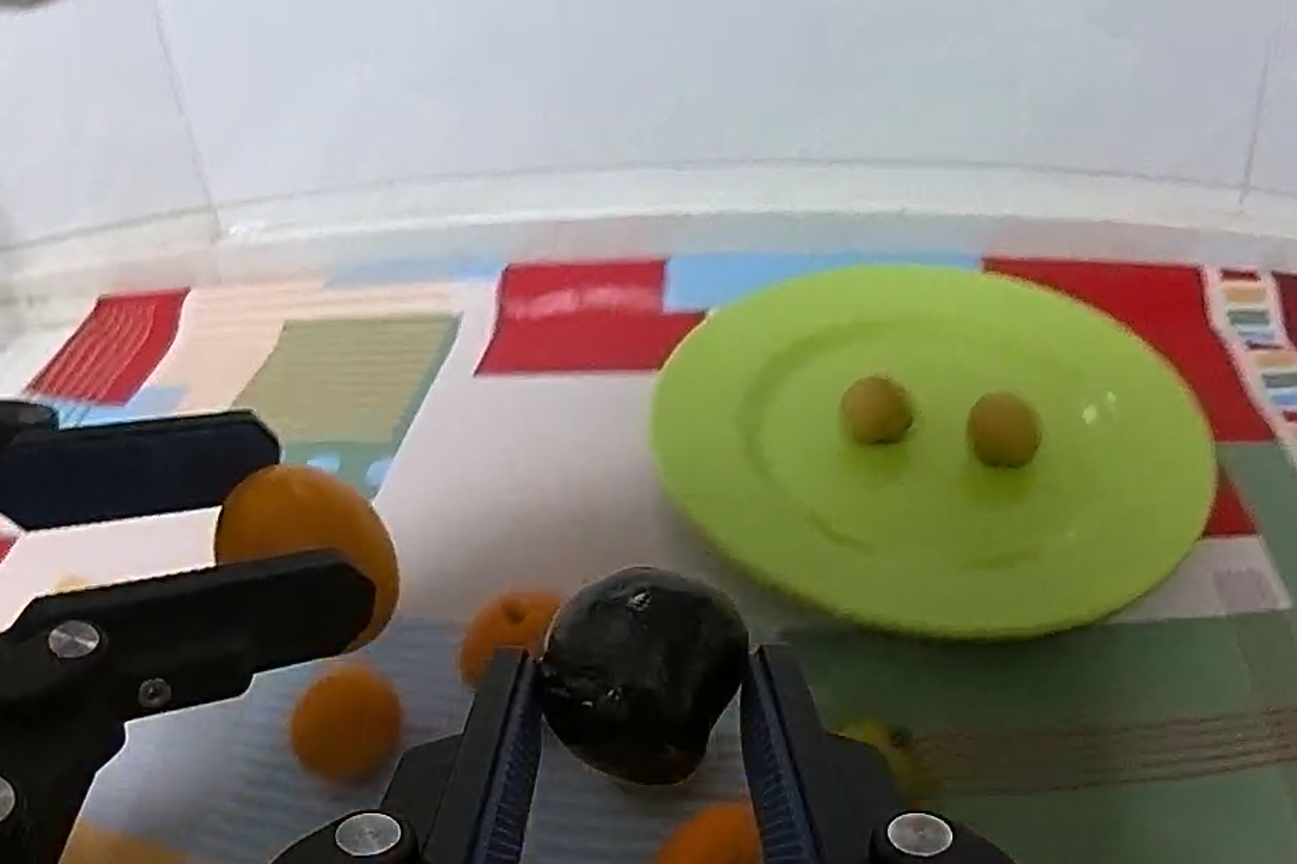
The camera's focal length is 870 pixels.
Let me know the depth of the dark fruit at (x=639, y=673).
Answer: 10.7 centimeters
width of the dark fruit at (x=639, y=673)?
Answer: 2.6 centimeters
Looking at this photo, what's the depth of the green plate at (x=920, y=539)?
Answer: 28.2 centimeters
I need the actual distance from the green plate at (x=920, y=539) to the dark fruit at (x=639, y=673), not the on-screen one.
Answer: 19.9 centimeters
